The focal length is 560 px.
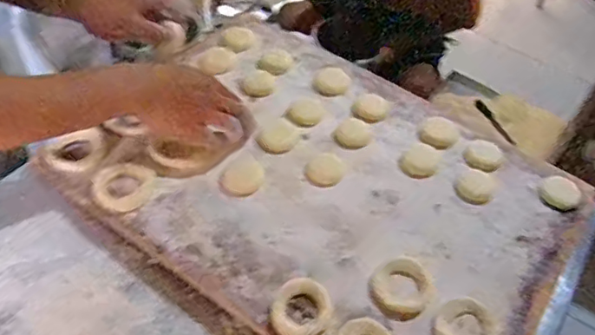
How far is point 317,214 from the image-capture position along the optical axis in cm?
66.9

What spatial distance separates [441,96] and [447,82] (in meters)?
0.06

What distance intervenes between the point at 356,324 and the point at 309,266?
0.08 metres

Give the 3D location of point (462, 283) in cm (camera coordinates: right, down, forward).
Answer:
(18.3, 12.8, 62.0)

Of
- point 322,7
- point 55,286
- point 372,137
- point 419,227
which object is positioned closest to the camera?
point 55,286

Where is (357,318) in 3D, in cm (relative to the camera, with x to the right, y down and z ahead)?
(6.3, 15.7, 58.1)

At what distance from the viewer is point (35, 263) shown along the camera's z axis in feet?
2.06

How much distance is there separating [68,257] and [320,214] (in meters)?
0.29

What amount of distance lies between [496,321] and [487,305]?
0.065 ft

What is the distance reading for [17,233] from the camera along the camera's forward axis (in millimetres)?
646

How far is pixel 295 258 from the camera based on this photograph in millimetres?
626

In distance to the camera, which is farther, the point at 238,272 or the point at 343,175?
the point at 343,175

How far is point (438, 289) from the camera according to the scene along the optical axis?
60.9 cm

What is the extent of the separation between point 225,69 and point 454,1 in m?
1.29

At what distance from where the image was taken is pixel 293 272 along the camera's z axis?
0.61 m

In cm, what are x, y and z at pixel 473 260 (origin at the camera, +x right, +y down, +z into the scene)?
(20.3, 10.8, 64.8)

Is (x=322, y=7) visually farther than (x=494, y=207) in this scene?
Yes

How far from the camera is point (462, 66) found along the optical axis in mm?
2146

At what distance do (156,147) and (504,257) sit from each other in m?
0.44

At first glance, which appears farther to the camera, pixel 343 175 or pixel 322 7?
pixel 322 7

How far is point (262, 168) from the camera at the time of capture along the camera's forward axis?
0.70m

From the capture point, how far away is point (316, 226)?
659mm

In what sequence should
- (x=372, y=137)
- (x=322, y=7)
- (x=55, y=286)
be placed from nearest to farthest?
(x=55, y=286) < (x=372, y=137) < (x=322, y=7)
